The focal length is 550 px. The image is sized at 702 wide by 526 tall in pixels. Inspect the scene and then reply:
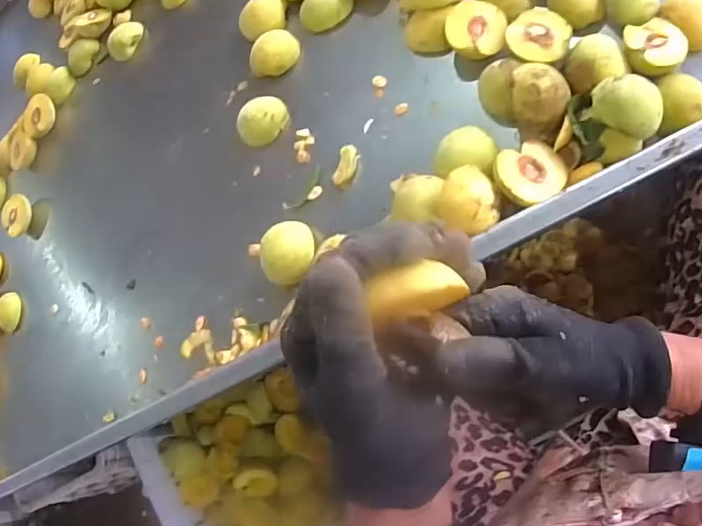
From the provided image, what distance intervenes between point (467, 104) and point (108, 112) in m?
0.535

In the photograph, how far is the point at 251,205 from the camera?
0.598 meters

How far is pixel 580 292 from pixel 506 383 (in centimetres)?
47.1

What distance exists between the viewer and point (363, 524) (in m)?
0.293

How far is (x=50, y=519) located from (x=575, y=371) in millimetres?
1572

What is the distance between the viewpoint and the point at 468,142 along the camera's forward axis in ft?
1.584

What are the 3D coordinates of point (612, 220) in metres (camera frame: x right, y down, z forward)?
(0.359, -0.059, 0.701)

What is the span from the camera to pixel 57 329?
70.4 centimetres

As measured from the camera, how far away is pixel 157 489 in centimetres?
77.7

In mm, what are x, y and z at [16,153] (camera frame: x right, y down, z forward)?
(-558, -168, 771)

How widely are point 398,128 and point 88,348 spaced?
489 mm

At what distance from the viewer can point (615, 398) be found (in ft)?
0.873

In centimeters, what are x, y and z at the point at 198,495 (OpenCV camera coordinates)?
(-25.6, 36.2, 79.9)

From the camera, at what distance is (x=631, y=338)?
267 mm

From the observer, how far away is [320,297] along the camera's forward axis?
0.824 ft

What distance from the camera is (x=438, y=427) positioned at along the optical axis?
0.285 metres
